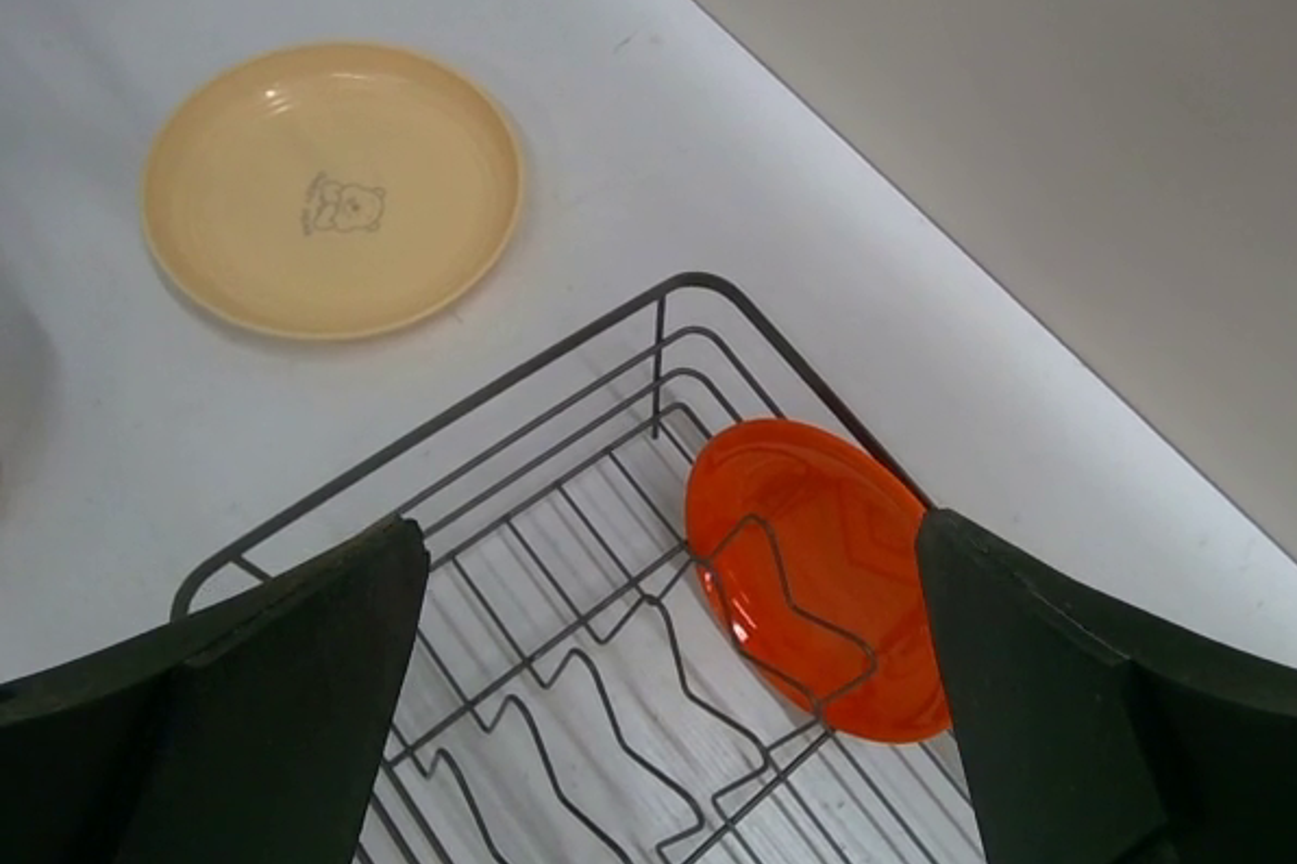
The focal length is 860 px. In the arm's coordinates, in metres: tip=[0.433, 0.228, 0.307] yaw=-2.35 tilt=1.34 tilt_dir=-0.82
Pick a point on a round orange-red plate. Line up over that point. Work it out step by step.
Round orange-red plate: at (817, 569)
Spot straight below the gripper: (588, 733)
Error right in the picture ≈ 0.088 m
Error up in the picture ≈ 0.057 m
Picture right, in the arm's axes = (cos(yaw), sin(yaw)) = (cos(-2.35), sin(-2.35)) = (-0.703, -0.711)
Picture up, in the arm's axes = (-sin(yaw), cos(yaw)) = (0.711, -0.703)
Move = error right * picture right + error up * picture up = 0.088 * (-0.703, -0.711) + 0.057 * (0.711, -0.703) = (-0.021, -0.103) m
New position = tip + move = (0.433, 0.228) + (-0.021, -0.103) = (0.412, 0.125) m
Length of the move = sqrt((-0.021)^2 + (-0.103)^2) = 0.105 m
Lined up before moving (within 0.02 m)? 0.105 >= 0.02, so no
